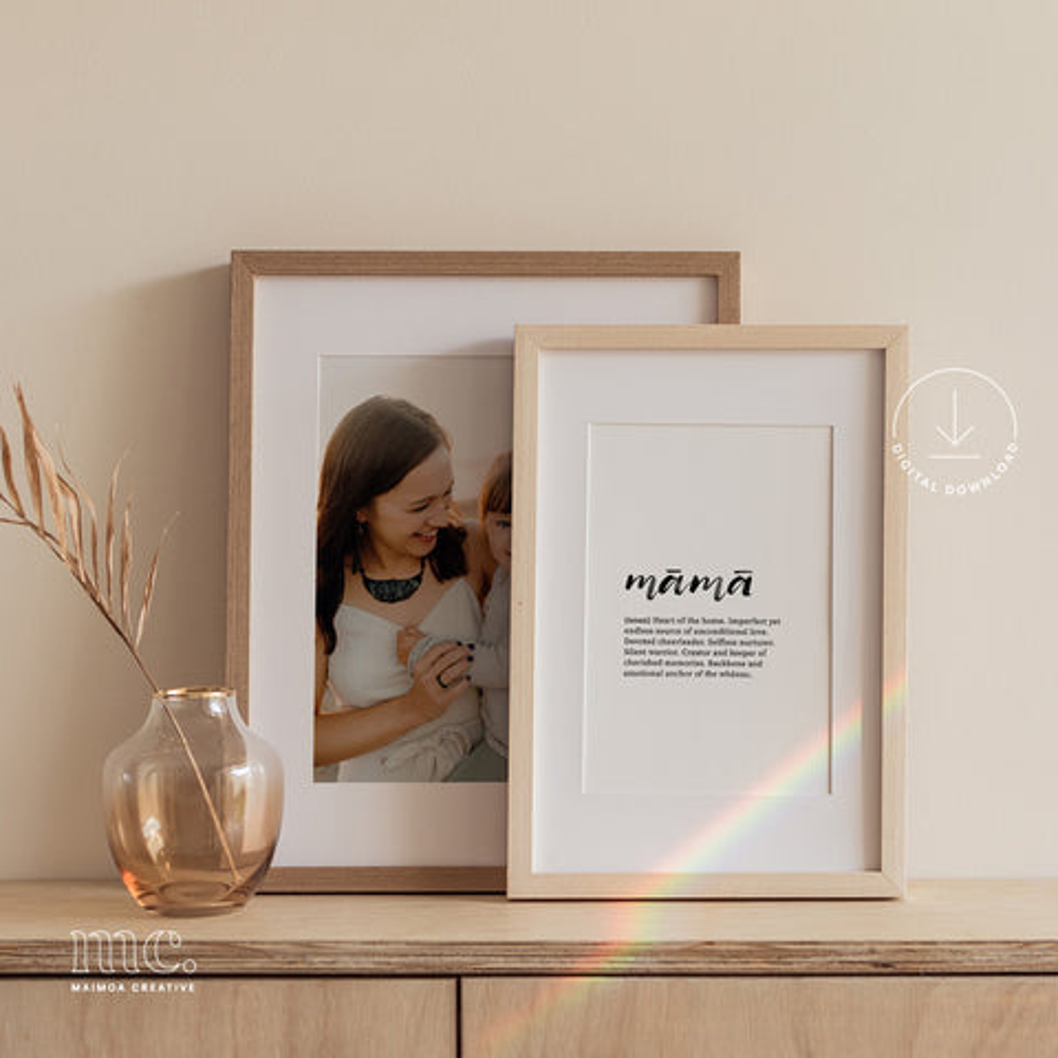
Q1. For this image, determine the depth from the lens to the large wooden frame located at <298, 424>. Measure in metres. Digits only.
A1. 1.45

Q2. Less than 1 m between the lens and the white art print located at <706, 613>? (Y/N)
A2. N.

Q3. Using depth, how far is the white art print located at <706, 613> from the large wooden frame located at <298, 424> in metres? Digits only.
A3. 0.36

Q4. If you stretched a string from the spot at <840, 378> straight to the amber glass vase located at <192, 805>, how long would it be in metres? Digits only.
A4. 0.60

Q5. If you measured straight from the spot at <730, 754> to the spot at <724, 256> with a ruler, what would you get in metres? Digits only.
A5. 0.40

